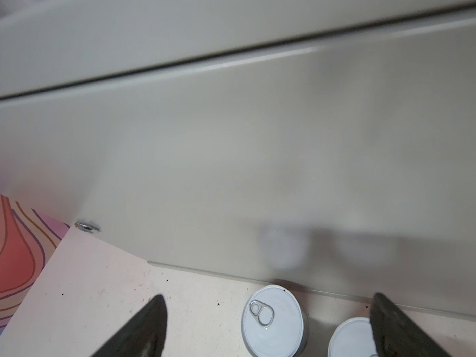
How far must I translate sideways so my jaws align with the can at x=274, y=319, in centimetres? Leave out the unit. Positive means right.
1.4
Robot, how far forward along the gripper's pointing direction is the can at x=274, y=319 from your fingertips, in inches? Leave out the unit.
4.1
